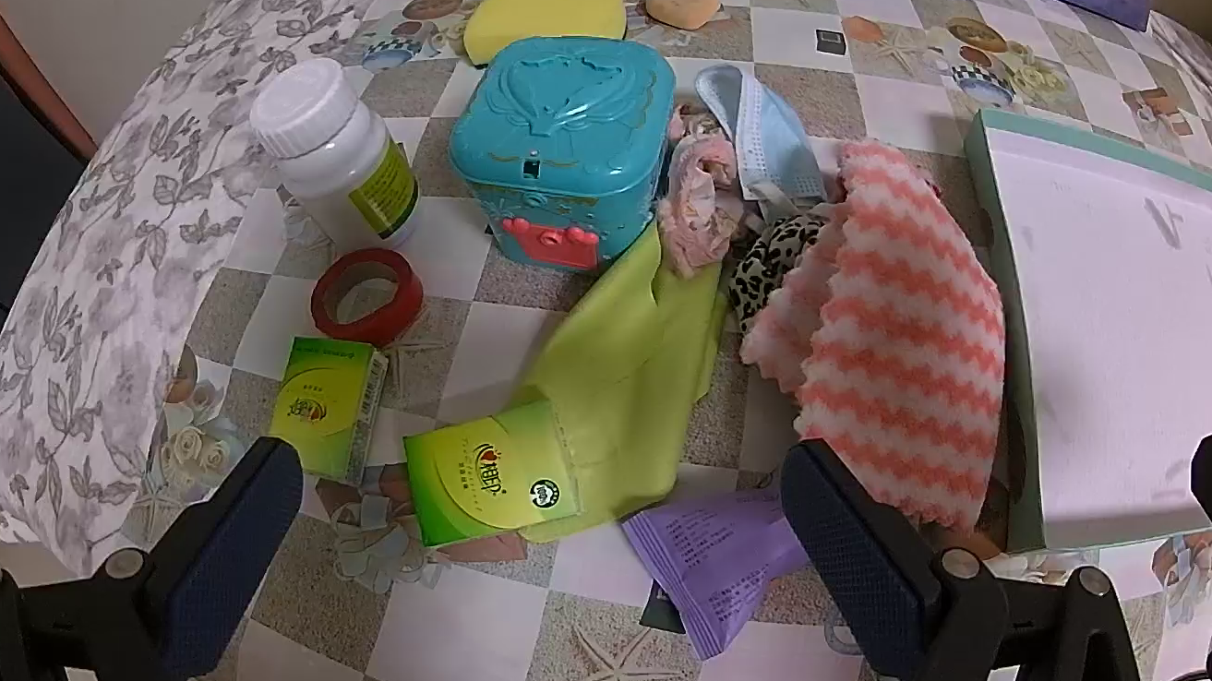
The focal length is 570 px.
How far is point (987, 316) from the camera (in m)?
0.18
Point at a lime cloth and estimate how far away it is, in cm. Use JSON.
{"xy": [632, 375], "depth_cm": 23.6}
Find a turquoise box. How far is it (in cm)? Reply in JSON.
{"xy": [563, 146], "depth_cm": 19.9}
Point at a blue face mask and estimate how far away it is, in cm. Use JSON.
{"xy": [762, 136], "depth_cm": 23.9}
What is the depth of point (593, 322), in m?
0.23
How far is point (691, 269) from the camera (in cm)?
24.3
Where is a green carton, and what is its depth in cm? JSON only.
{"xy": [327, 409], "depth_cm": 23.4}
